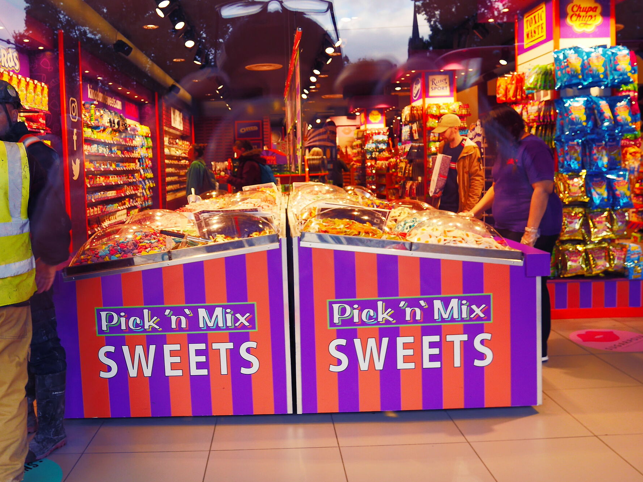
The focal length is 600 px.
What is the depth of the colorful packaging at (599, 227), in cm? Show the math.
Endpoints: (595, 211), (600, 240)
Actual span ≈ 24.3 cm
Span in the image = √((600 − 595)² + (240 − 211)²) = 29 px
Distance = focal length × actual span / span in the image = 600 × 24.3 / 29 = 502.8 cm
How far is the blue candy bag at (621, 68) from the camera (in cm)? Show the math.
Endpoints: (619, 45), (619, 86)
Actual span ≈ 33.4 cm
Span in the image = 86 − 45 = 41 px
Distance = focal length × actual span / span in the image = 600 × 33.4 / 41 = 488.8 cm
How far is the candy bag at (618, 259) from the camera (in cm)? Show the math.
Endpoints: (617, 242), (617, 271)
Actual span ≈ 23.4 cm
Span in the image = 271 − 242 = 29 px
Distance = focal length × actual span / span in the image = 600 × 23.4 / 29 = 484.1 cm
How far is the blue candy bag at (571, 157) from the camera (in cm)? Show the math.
Endpoints: (569, 138), (569, 172)
Actual span ≈ 27.9 cm
Span in the image = 172 − 138 = 34 px
Distance = focal length × actual span / span in the image = 600 × 27.9 / 34 = 492.4 cm
